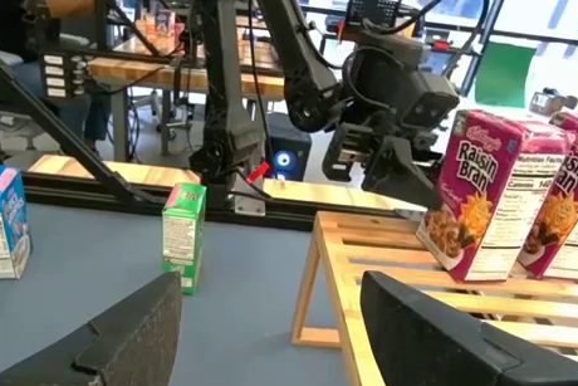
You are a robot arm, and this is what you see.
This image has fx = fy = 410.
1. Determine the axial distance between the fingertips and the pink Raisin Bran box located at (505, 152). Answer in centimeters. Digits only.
17.2
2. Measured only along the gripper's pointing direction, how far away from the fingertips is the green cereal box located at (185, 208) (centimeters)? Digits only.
33.8
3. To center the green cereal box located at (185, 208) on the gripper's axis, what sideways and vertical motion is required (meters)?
0.071 to the left and 0.090 down
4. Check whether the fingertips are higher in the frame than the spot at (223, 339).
yes
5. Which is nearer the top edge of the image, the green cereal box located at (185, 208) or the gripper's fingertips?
the green cereal box located at (185, 208)
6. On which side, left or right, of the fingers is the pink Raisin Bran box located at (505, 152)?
right
